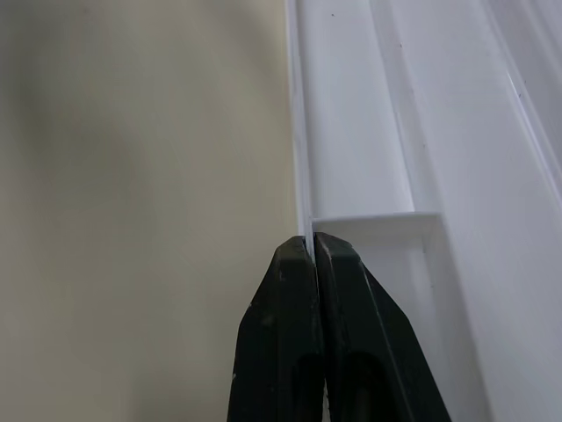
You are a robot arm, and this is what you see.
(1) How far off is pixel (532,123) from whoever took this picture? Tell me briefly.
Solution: Looks like 120 millimeters.
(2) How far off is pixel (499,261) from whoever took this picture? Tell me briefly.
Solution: Looks like 102 millimeters.
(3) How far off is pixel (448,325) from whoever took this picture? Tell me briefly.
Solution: Looks like 97 millimeters.
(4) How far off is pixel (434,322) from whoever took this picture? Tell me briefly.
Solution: Looks like 97 millimeters.
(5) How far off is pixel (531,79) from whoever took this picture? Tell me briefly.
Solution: Looks like 127 millimeters.
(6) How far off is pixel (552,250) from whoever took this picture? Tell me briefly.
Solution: Looks like 103 millimeters.
